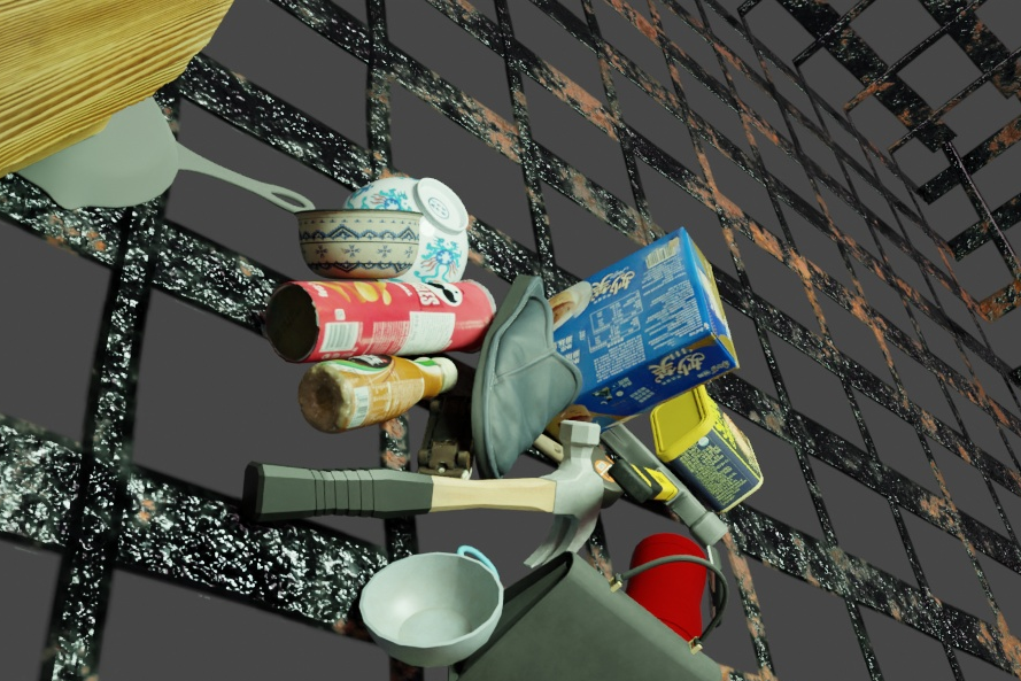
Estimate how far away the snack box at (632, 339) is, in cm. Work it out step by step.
Opposite edges: (557, 418), (731, 333)
Physical size parallel to the image plane ≈ 20.0 cm
Size in the image = √((731 - 557)² + (418 - 333)²) = 194 px
Focal length ≈ 1050 px
Depth = focal length · physical size / size in the image = 1050 · 20.0 / 194 = 108.2 cm
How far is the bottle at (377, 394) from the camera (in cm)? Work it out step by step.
Opposite edges: (298, 399), (457, 379)
Physical size parallel to the image plane ≈ 13.8 cm
Size in the image = √((457 - 298)² + (399 - 379)²) = 160 px
Depth = focal length · physical size / size in the image = 1050 · 13.8 / 160 = 90.6 cm
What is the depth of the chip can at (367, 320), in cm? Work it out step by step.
Opposite edges: (264, 320), (491, 320)
Physical size parallel to the image plane ≈ 20.4 cm
Size in the image = 491 - 264 = 227 px
Depth = focal length · physical size / size in the image = 1050 · 20.4 / 227 = 94.4 cm
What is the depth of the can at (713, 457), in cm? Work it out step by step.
Opposite edges: (664, 402), (745, 499)
Physical size parallel to the image plane ≈ 14.7 cm
Size in the image = √((745 - 664)² + (499 - 402)²) = 126 px
Depth = focal length · physical size / size in the image = 1050 · 14.7 / 126 = 122.5 cm
